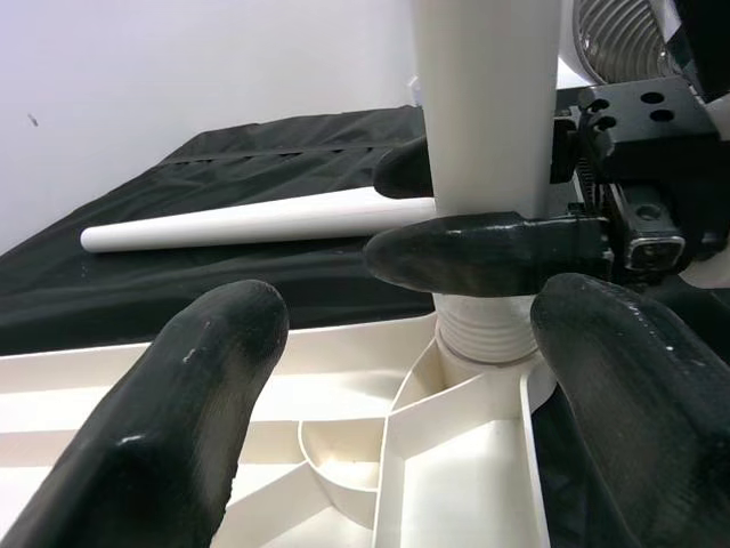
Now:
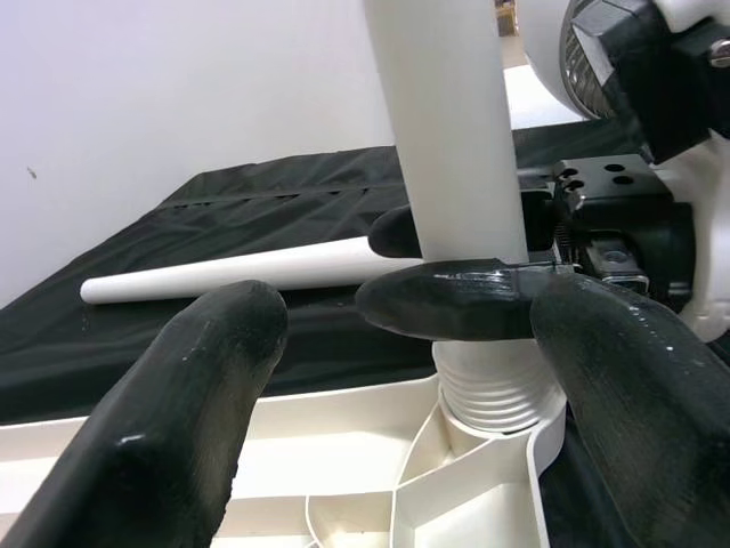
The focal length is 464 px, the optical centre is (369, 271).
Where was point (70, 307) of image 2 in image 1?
[70, 255]
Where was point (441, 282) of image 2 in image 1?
moved
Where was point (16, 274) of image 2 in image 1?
[16, 222]
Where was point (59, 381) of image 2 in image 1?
[59, 321]
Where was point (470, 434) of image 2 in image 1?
[464, 367]
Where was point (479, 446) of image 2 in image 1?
[472, 378]
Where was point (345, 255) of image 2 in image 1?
[346, 205]
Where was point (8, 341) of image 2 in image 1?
[8, 285]
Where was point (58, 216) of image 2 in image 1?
[59, 166]
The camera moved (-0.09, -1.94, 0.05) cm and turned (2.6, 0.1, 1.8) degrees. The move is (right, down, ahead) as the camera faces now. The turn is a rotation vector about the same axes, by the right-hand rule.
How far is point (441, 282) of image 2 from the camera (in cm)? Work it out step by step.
Match in image 1: it moved, so can't triangulate
Depth by eye ≈ 15.3 cm
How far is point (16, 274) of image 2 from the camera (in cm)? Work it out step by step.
Match in image 1: (16, 222)
Lens distortion: small
With the camera's turn undone = (16, 222) rotated by (-2.6, -0.1, -1.8) degrees = (15, 254)
Parallax in y = 254 − 274 = -20 px
Pixels from centre = 254 − 271 = -17 px
Depth = (focal length × move down − pixels from centre × move ahead) ÷ parallax = (464 × (-1.94) − (-17) × 0.05) ÷ (-20) = (-900.16 − (-0.85)) ÷ (-20) = -899.31 ÷ (-20) = 45.0 cm
